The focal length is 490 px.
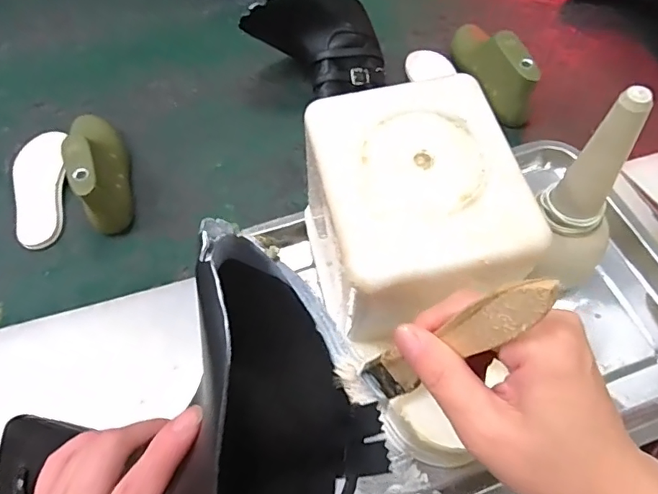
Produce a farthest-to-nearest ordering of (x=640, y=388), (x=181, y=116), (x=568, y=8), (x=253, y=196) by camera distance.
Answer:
(x=568, y=8)
(x=181, y=116)
(x=253, y=196)
(x=640, y=388)

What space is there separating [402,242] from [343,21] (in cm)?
41.6

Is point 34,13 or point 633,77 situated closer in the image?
point 633,77

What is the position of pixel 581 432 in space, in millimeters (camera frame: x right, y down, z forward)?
(94, 69, 183)

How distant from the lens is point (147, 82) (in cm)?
69.6

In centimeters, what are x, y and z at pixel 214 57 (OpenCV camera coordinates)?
(-16.6, -27.5, 71.6)

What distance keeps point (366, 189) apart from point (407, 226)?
0.118 ft

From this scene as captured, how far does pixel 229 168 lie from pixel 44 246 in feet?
0.751

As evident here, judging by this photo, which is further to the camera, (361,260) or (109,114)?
(109,114)

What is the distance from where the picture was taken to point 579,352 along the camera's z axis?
0.607 feet

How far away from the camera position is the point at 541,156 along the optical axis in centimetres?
51.9

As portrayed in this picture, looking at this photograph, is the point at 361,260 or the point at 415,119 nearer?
the point at 361,260

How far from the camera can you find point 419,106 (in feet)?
1.114

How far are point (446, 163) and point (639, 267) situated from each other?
0.863 feet

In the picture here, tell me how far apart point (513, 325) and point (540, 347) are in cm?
1.5

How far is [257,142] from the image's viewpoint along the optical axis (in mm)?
628

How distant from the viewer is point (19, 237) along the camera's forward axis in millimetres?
557

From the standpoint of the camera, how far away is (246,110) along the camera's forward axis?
25.95 inches

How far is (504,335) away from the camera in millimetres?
185

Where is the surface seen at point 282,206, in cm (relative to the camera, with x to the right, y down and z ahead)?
(-5.6, -4.9, 59.2)

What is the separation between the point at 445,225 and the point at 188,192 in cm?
37.7

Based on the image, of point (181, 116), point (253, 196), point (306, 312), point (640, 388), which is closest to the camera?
point (306, 312)

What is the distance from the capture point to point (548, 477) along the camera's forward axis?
185mm
